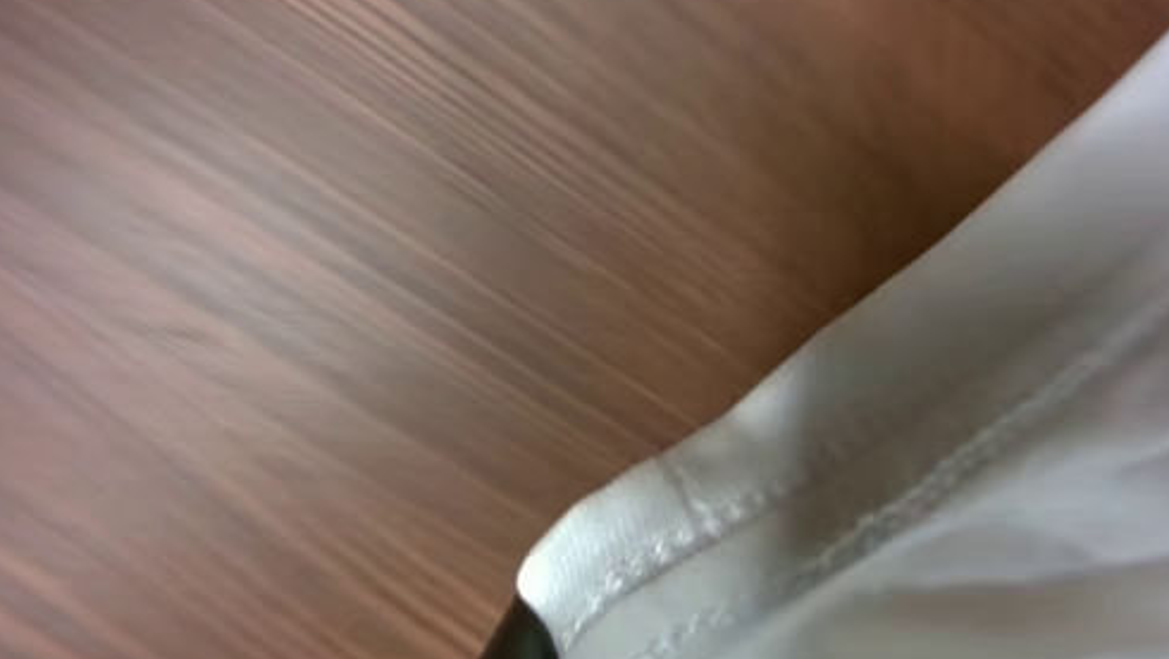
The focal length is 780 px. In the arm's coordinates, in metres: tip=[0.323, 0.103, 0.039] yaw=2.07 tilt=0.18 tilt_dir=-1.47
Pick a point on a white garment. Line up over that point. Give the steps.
White garment: at (986, 555)
Going straight down, the gripper lands at: (628, 425)
Gap right in the image ~ 0.065 m
Gap up in the image ~ -0.019 m
Image right, in the arm's axes = (cos(yaw), sin(yaw)) = (cos(2.07), sin(2.07)) = (-0.479, 0.878)
Image up, in the arm's axes = (-sin(yaw), cos(yaw)) = (-0.878, -0.479)
Move = gap right * image right + gap up * image up = 0.065 * (-0.479, 0.878) + (-0.019) * (-0.878, -0.479) = (-0.014, 0.066) m
Target = tip + move = (0.323, 0.103) + (-0.014, 0.066) = (0.309, 0.169) m
Distance to move = sqrt((-0.014)**2 + 0.066**2) = 0.067 m
Lined up already (within 0.02 m)? 0.067 >= 0.02, so no
